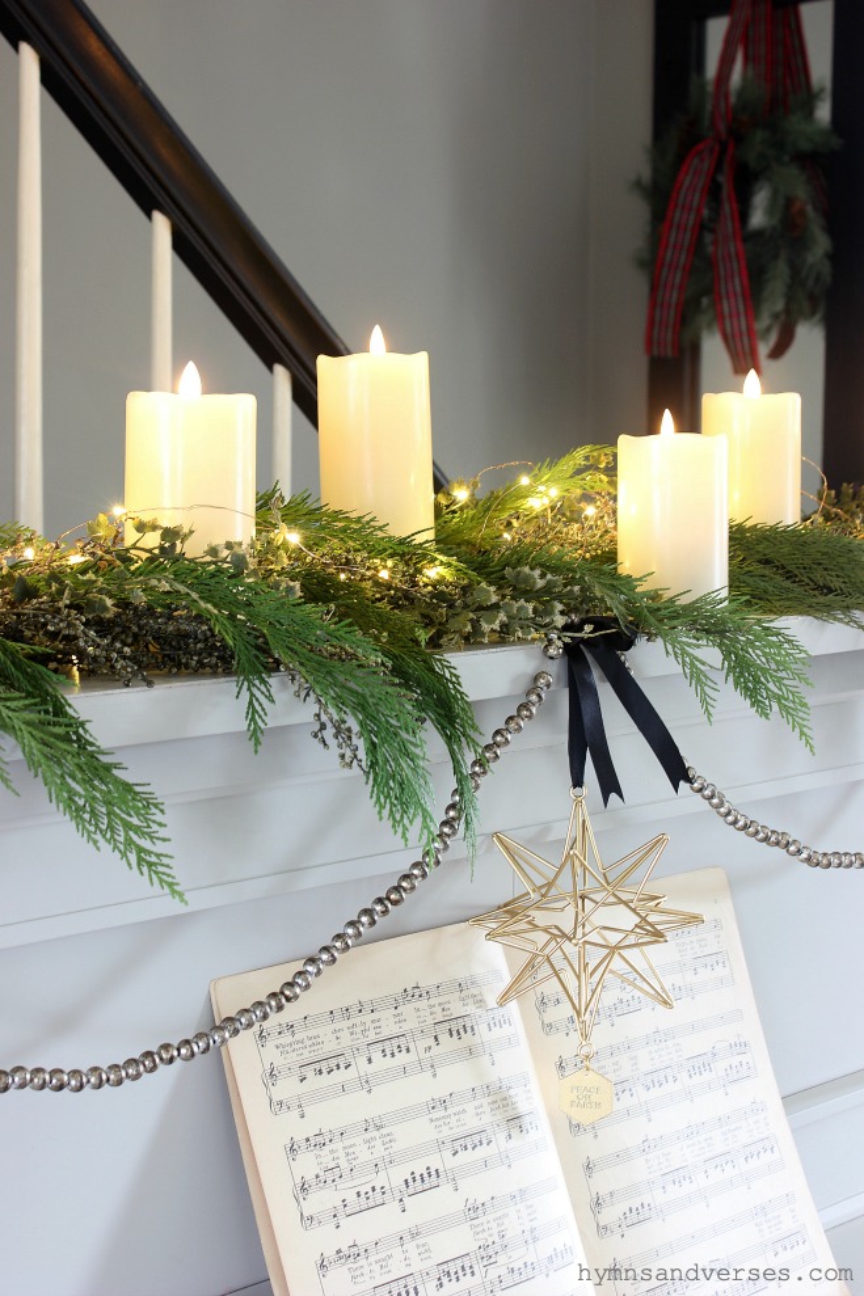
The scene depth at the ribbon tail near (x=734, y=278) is 2.77 m.
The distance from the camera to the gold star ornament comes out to 1.13 m.
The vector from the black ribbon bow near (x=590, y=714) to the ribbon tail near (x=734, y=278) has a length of 1.82 m.
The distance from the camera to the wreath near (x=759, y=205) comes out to 2.81 m.
